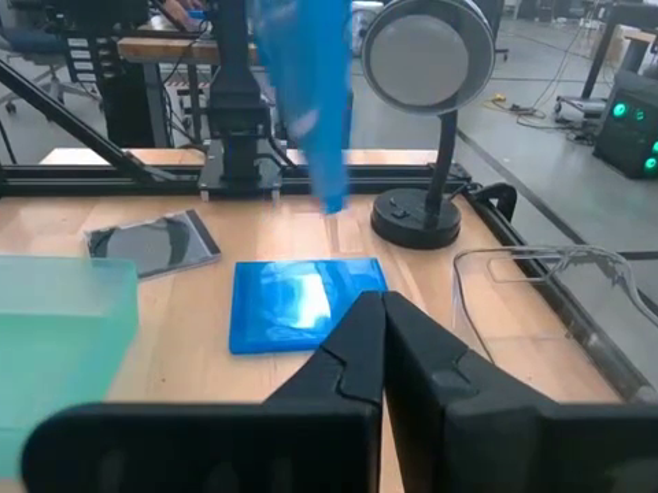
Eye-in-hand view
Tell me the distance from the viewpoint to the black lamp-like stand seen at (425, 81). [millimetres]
436 millimetres
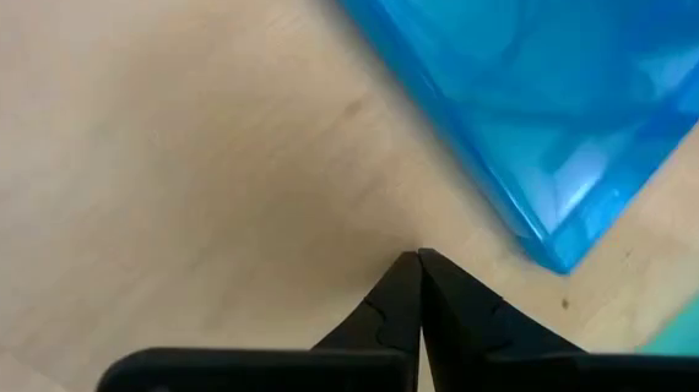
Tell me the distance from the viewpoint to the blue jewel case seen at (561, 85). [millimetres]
117 millimetres
